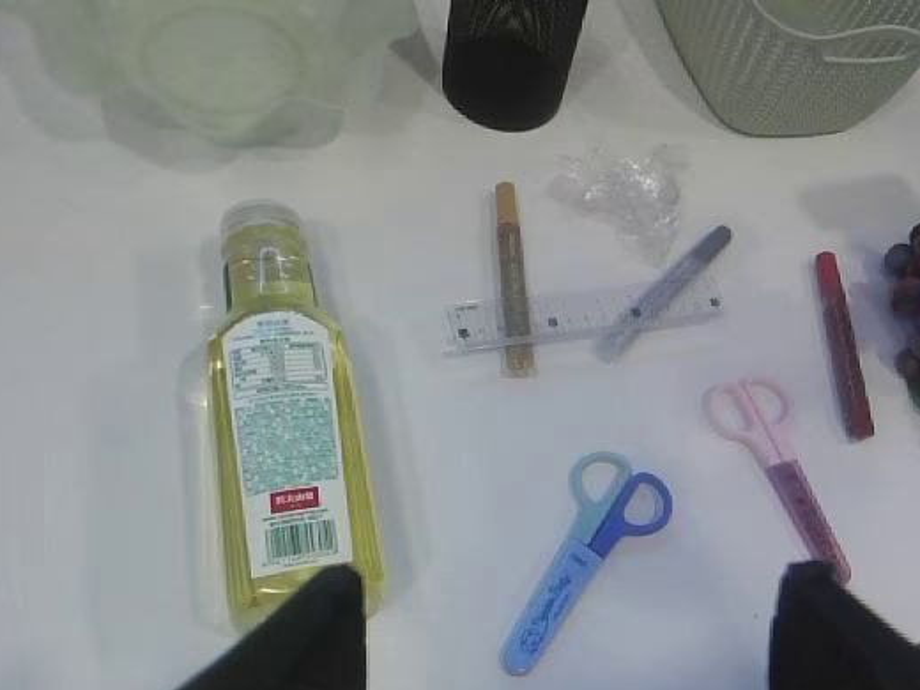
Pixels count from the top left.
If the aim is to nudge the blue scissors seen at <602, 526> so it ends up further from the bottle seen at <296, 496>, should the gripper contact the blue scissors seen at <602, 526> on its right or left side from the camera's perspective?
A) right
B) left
B) left
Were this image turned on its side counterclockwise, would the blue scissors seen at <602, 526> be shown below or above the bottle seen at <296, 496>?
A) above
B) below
A) above
